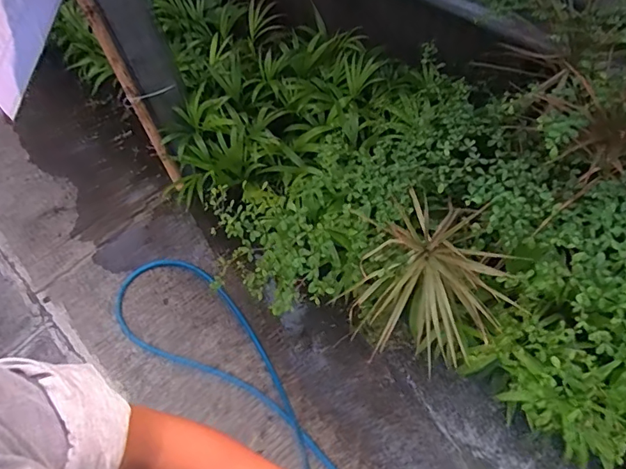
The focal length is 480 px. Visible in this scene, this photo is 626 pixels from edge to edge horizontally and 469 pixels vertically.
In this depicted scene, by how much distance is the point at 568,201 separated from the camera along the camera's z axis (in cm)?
103.3

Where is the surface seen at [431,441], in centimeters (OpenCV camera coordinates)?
(33.4, 58.1, 133.2)

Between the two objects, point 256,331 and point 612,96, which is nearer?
point 612,96

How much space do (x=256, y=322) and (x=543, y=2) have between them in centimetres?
120.2

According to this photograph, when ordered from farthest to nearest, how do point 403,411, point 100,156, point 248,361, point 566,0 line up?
point 100,156 → point 248,361 → point 403,411 → point 566,0

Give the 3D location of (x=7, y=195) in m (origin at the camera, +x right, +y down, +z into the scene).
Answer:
(-1.221, -0.155, 1.917)

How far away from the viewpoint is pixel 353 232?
3.608 feet

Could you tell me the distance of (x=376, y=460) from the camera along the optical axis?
4.456 feet

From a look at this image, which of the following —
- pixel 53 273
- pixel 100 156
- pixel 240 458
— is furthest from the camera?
pixel 100 156

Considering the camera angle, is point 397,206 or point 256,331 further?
point 256,331

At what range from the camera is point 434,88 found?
4.088 feet

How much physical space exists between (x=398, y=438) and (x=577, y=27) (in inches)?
45.45

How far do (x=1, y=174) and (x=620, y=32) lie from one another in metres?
2.19

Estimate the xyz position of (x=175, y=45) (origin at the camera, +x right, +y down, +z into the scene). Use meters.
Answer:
(-0.521, -0.717, 1.810)

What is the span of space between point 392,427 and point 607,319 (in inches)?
28.52

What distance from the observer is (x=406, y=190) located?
113.3 centimetres

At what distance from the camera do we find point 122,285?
1.69 meters

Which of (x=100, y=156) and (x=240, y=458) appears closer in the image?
(x=240, y=458)

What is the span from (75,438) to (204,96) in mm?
1396

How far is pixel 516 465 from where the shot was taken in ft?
2.54

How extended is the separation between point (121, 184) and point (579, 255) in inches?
64.86

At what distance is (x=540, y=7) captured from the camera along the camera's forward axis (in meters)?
1.09

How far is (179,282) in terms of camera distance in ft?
5.50
